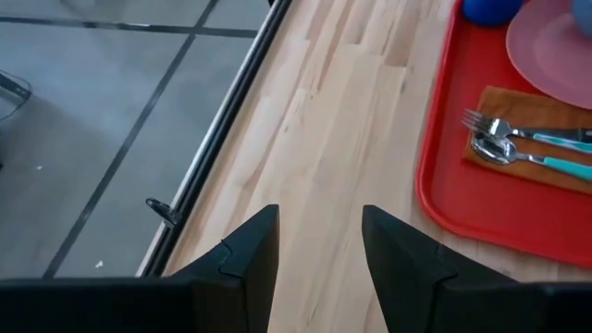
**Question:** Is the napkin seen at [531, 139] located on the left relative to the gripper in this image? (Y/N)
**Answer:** N.

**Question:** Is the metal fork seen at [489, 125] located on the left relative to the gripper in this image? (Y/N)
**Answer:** N.

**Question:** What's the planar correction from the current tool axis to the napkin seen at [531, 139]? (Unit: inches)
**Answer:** Right: 11.6 in, then down: 1.6 in.

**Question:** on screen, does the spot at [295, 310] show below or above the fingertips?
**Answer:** Below.

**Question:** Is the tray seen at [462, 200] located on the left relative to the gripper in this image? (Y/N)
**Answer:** N.

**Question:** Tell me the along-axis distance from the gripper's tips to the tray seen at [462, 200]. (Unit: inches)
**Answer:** Roughly 10.0 in.

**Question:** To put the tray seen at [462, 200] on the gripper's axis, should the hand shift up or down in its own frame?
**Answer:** Down.

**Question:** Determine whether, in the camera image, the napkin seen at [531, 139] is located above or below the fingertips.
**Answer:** Above.

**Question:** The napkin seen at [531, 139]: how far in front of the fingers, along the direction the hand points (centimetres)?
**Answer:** Roughly 28.1 cm.

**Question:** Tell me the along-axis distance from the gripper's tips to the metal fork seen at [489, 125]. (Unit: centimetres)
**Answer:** Roughly 30.6 cm.

